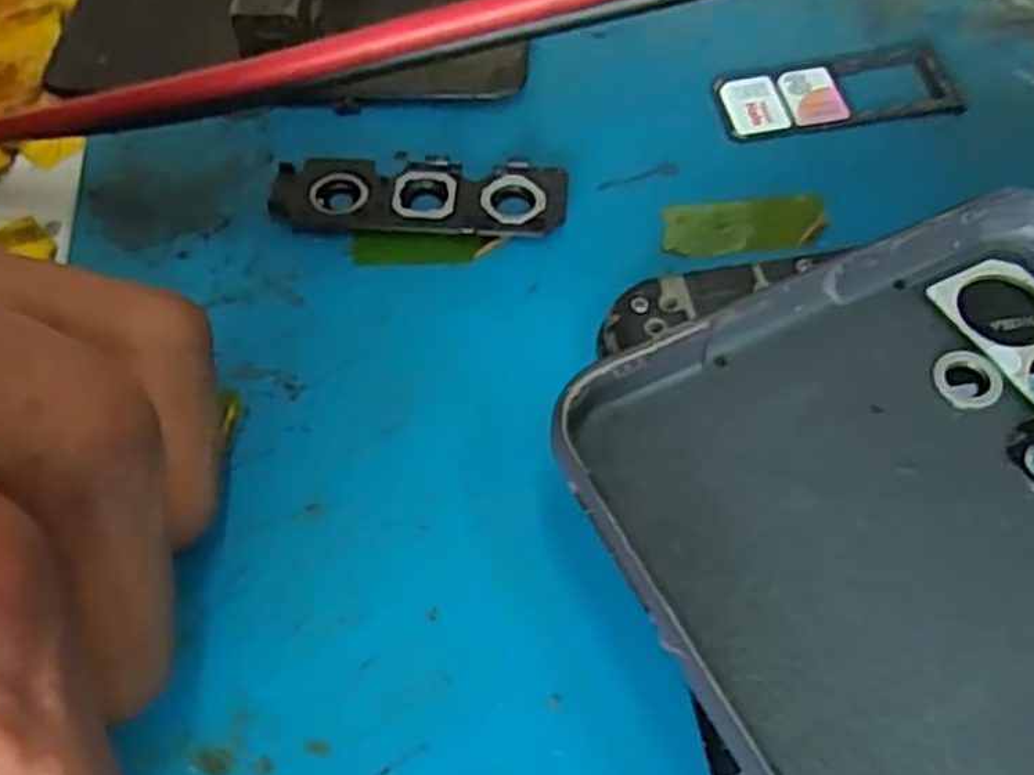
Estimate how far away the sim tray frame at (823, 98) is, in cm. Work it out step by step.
Endpoints: (716, 107), (949, 77)
Actual span ~ 3.7 cm
Span in the image = sqrt((949 - 716)**2 + (107 - 77)**2) = 235 px
Focal length ~ 890 px
Depth = focal length * actual span / span in the image = 890 * 3.7 / 235 = 14.0 cm
